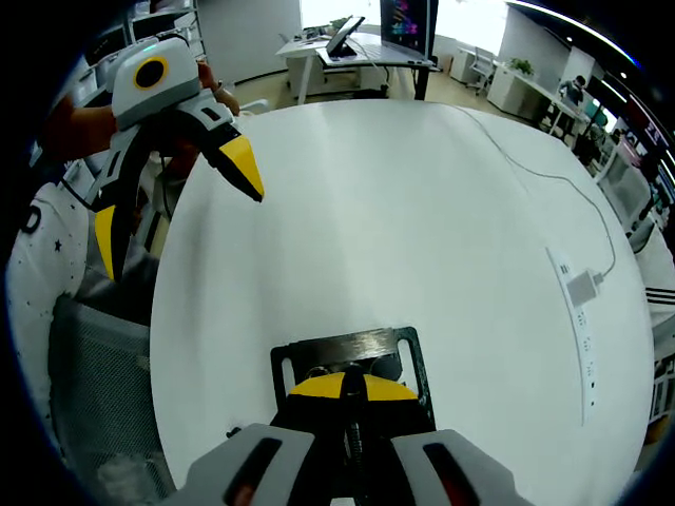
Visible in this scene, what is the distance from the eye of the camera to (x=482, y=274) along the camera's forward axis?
0.745 ft

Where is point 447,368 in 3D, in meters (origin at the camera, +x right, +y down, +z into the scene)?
(0.098, 0.098, 0.185)

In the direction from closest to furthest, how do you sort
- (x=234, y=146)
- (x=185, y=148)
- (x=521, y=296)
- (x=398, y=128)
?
(x=234, y=146)
(x=185, y=148)
(x=521, y=296)
(x=398, y=128)

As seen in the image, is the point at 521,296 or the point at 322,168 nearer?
the point at 521,296

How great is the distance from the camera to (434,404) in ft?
0.560

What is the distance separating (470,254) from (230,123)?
0.275 metres

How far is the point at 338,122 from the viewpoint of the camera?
36.6 centimetres

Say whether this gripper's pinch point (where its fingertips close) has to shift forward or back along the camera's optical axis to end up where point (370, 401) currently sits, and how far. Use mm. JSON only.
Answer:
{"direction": "back", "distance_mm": 45}

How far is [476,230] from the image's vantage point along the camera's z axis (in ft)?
0.832

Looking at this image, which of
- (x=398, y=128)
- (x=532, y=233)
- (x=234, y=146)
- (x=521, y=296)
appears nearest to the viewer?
(x=234, y=146)

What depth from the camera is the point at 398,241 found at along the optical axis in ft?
0.808

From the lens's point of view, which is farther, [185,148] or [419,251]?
[419,251]

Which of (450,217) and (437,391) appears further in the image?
(450,217)

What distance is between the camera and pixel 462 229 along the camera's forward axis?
25.4 centimetres

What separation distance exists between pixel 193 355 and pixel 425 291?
0.855 ft

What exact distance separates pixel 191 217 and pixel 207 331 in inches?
7.14

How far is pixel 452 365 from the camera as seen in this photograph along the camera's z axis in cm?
18.6

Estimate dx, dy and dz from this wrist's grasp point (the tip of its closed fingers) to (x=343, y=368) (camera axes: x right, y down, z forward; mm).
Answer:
(-6, 10, 21)

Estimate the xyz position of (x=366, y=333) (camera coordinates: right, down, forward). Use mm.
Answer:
(15, 50, 162)

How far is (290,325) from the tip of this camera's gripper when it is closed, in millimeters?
101

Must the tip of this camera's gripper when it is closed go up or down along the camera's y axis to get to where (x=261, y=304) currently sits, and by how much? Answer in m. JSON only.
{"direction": "up", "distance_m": 0.024}

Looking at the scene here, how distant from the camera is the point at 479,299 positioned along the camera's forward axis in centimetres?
21.4

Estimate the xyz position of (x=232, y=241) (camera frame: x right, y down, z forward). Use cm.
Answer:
(-14.1, -3.1, 25.1)

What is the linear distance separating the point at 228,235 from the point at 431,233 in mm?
252

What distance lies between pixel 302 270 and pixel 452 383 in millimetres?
193

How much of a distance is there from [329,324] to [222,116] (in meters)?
0.203

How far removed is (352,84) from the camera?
82.65 inches
